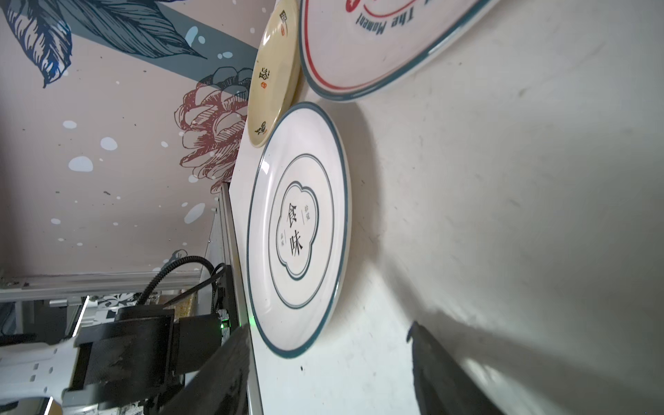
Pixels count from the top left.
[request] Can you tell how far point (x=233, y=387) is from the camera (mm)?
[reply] 79 mm
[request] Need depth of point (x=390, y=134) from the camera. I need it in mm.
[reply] 123 mm
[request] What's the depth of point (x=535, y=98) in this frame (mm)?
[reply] 73 mm
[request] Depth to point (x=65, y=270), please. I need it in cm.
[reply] 51.0 cm
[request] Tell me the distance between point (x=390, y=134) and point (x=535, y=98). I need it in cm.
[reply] 6.0 cm
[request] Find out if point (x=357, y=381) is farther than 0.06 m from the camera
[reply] Yes
